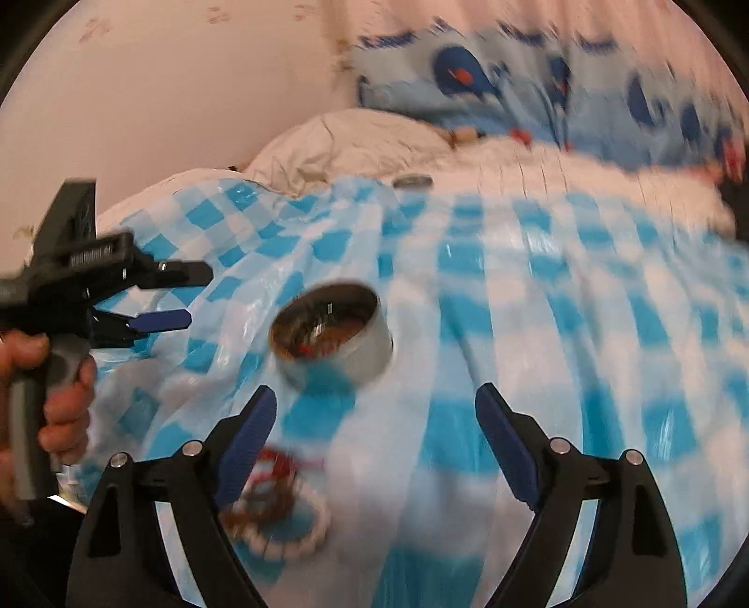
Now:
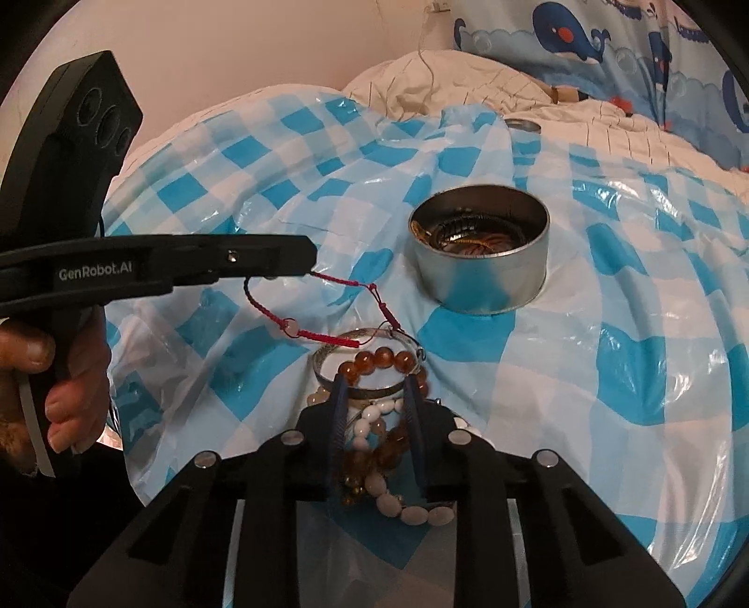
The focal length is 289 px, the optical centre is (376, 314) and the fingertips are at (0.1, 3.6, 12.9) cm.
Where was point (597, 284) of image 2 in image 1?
[434, 358]
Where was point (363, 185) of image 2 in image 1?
[247, 287]
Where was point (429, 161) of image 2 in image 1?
[304, 254]
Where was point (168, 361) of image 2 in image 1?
[116, 447]
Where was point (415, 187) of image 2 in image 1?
[287, 287]
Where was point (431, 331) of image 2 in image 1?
[291, 419]
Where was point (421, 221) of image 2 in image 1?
[284, 324]
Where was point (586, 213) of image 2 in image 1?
[442, 283]
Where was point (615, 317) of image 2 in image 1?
[447, 388]
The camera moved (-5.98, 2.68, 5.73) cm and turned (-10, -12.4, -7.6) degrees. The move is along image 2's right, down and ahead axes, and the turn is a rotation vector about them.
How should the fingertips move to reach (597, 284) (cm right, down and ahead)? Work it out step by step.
In image 1: (434, 358)
Lens distortion: too large to triangulate
Estimated depth ~ 15.3 cm
Right of the camera ~ 15.0 cm
Down from the camera ~ -2.0 cm
From the fingertips = (right, down, depth) - fingertips = (15.0, -2.0, 15.3) - (0.1, 3.6, 12.9) = (14.9, -5.6, 2.4) cm
If I closed now, would that point be between the fingertips? no
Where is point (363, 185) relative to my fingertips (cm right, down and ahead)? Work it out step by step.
In image 1: (247, 287)
Lens distortion: too large to triangulate
Estimated depth ~ 26.9 cm
Right of the camera ~ -1.3 cm
Down from the camera ~ -12.9 cm
From the fingertips = (right, down, depth) - fingertips = (-1.3, -12.9, 26.9) - (0.1, 3.6, 12.9) = (-1.4, -16.5, 14.0) cm
If I closed now, would that point be between the fingertips? no
